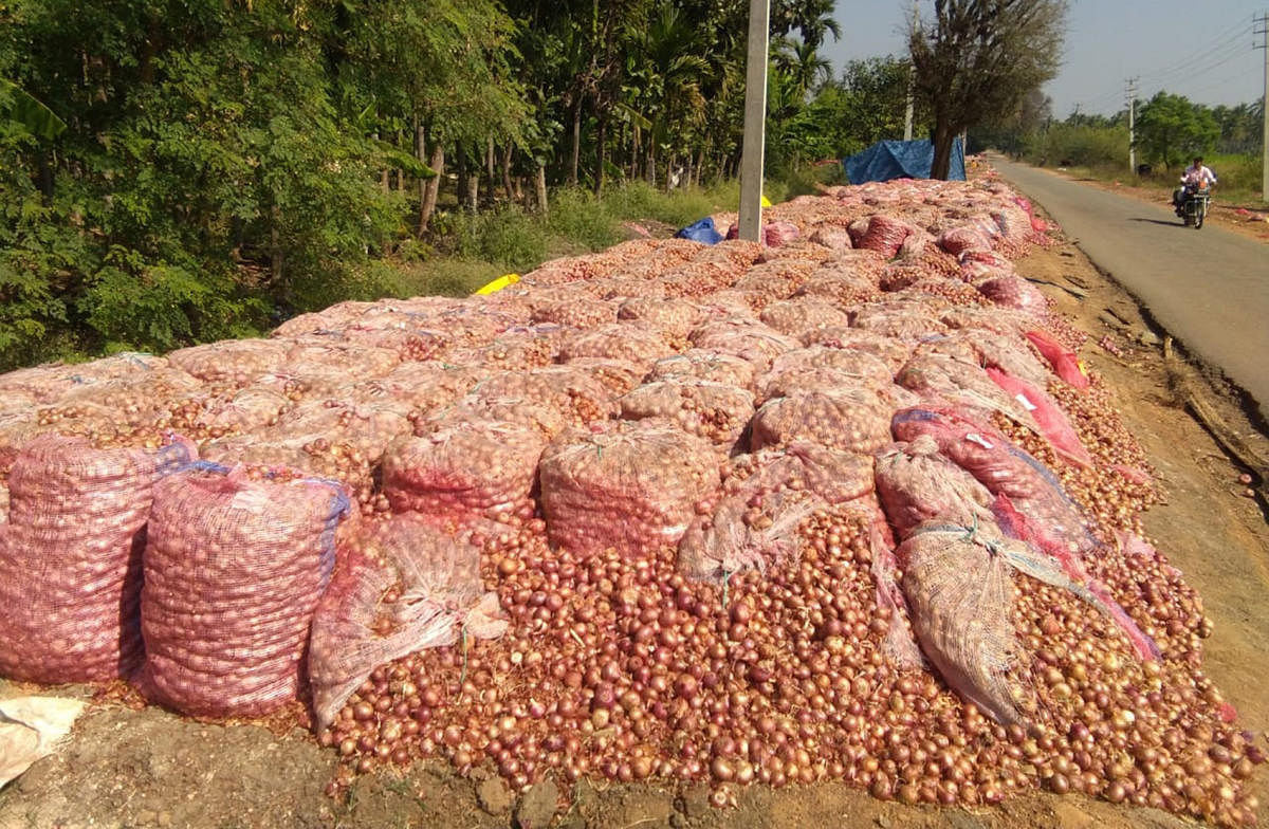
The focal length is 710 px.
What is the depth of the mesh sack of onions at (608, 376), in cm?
333.0
